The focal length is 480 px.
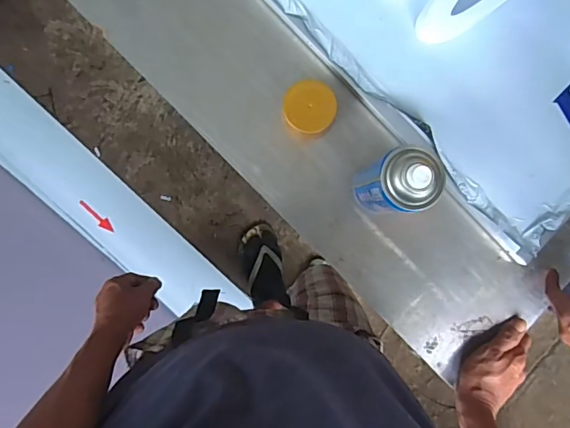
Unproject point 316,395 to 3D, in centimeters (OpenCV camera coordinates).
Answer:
(2.3, 11.9, 32.9)

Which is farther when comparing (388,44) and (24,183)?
(24,183)

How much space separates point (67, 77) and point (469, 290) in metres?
1.221

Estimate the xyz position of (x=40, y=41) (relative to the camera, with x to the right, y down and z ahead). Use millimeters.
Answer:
(-673, -484, 1366)

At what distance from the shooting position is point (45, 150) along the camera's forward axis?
1315mm

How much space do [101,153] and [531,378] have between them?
1370mm

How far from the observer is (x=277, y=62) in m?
0.592

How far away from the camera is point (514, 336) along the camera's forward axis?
585mm

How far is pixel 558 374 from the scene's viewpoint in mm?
1376

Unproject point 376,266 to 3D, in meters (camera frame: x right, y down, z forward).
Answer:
(0.116, 0.064, 0.594)

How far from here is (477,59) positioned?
0.568m

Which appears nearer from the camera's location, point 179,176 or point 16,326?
point 16,326

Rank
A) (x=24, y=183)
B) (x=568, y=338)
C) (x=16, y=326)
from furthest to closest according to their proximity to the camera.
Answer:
(x=24, y=183) > (x=16, y=326) > (x=568, y=338)

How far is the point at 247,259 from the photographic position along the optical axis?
4.410 ft

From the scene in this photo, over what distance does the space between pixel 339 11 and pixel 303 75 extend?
91 mm

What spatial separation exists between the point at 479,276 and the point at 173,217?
0.944m

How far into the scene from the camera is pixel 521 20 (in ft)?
1.838

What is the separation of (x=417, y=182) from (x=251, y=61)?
0.955 feet

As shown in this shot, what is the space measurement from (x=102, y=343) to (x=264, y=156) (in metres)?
0.279

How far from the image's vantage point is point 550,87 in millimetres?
576

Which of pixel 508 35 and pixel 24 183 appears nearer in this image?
pixel 508 35

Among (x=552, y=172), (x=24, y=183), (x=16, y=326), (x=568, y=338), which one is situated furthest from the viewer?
(x=24, y=183)

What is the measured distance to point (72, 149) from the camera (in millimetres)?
1338
